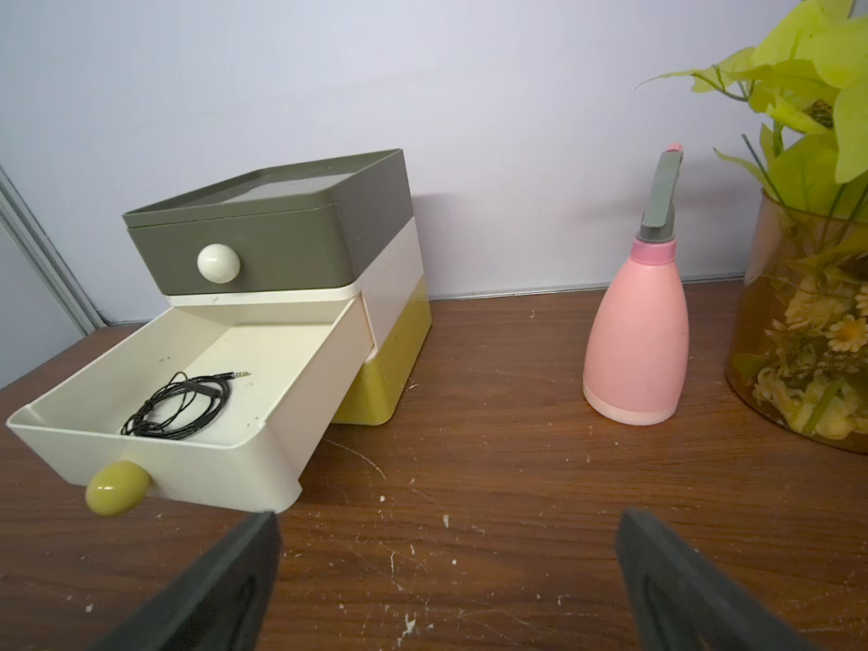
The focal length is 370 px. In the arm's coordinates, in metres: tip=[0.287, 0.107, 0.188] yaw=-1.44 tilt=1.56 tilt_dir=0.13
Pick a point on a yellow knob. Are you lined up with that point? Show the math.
Yellow knob: at (116, 490)
Going straight down, the gripper lands: below the picture
Error right in the picture ≈ -0.206 m
Error up in the picture ≈ 0.091 m
Picture right, in the arm's axes = (cos(yaw), sin(yaw)) = (cos(-1.44), sin(-1.44)) = (0.130, -0.991)
Picture up, in the arm's axes = (-sin(yaw), cos(yaw)) = (0.991, 0.130)
Move = error right × picture right + error up × picture up = -0.206 × (0.130, -0.991) + 0.091 × (0.991, 0.130) = (0.063, 0.216) m
Target = tip + move = (0.287, 0.107) + (0.063, 0.216) = (0.350, 0.323) m
Distance to move = √(0.063² + 0.216²) = 0.225 m
Lined up (within 0.02 m)? 0.225 ≥ 0.02, so no
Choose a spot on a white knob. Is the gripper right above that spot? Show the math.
White knob: at (217, 258)
Going straight down, the gripper lands: below the picture
Error right in the picture ≈ -0.172 m
Error up in the picture ≈ 0.218 m
Picture right, in the arm's axes = (cos(yaw), sin(yaw)) = (cos(-1.44), sin(-1.44)) = (0.130, -0.991)
Picture up, in the arm's axes = (-sin(yaw), cos(yaw)) = (0.991, 0.130)
Move = error right × picture right + error up × picture up = -0.172 × (0.130, -0.991) + 0.218 × (0.991, 0.130) = (0.194, 0.199) m
Target = tip + move = (0.287, 0.107) + (0.194, 0.199) = (0.481, 0.306) m
Distance to move = √(0.194² + 0.199²) = 0.278 m
Lined up (within 0.02 m)? 0.278 ≥ 0.02, so no
